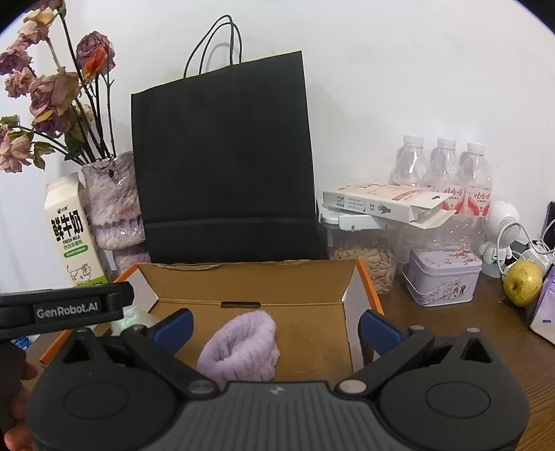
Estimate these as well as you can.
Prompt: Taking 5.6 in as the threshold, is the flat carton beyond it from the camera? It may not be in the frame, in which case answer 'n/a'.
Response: Yes

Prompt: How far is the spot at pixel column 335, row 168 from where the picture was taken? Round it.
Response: Along the camera's viewing axis, the spot at pixel column 335, row 168 is 15 in out.

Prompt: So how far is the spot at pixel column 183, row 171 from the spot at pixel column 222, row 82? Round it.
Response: The actual distance between the spot at pixel column 183, row 171 and the spot at pixel column 222, row 82 is close to 5 in.

